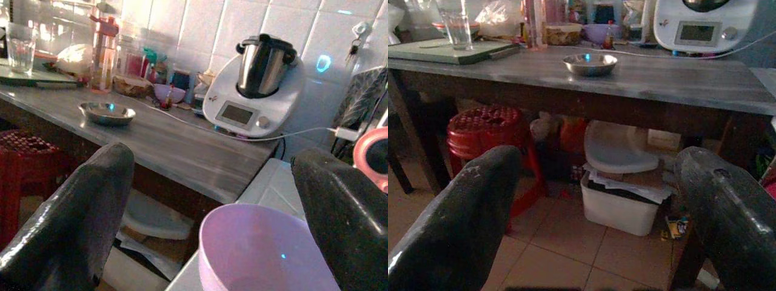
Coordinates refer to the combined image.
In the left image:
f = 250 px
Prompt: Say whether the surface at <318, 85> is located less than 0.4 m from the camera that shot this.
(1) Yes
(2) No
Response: 2

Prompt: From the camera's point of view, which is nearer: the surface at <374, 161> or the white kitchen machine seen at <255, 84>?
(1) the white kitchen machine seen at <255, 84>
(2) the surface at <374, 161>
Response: 2

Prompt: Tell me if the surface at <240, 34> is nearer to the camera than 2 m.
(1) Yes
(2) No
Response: 1

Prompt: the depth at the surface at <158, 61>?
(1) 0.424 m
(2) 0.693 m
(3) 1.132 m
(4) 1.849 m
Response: 3

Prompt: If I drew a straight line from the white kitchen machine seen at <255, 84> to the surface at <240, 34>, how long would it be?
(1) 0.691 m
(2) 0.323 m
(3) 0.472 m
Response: 2

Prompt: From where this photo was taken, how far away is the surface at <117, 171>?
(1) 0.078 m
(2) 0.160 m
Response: 1

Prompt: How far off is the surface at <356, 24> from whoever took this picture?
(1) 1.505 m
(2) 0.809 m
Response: 2

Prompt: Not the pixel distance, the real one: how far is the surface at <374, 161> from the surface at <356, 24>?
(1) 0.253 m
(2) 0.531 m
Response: 2

